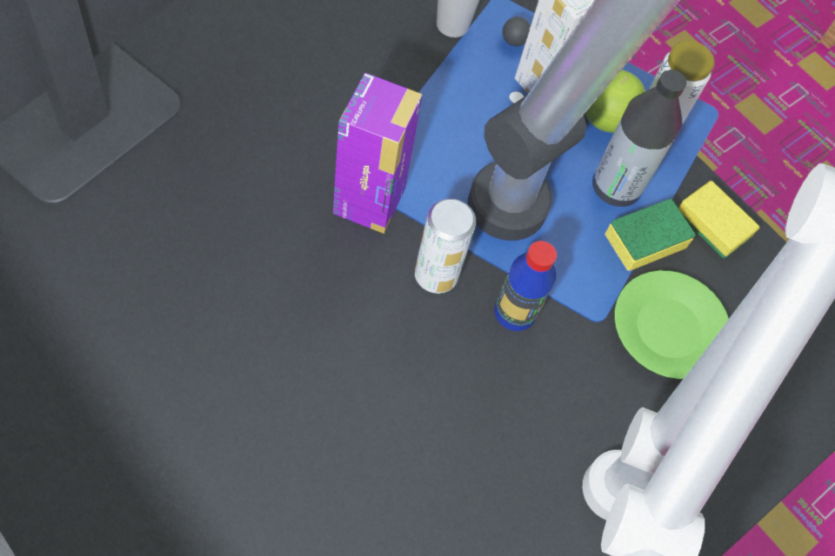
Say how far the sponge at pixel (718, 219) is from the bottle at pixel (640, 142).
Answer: approximately 17.4 centimeters
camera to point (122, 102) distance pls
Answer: approximately 121.6 centimeters
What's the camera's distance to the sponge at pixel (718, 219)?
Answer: approximately 121.3 centimeters
